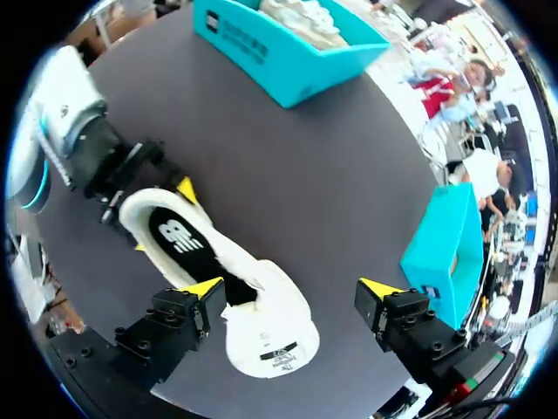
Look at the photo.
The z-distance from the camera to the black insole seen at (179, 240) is 20 cm.
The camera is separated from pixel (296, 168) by 30 cm.
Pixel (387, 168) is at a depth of 37 cm.
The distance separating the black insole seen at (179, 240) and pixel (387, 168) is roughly 43 cm.
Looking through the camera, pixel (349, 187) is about 33 cm away.
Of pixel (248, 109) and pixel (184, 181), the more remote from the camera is pixel (248, 109).
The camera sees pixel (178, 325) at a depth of 5 cm.
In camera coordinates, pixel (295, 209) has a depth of 30 cm.
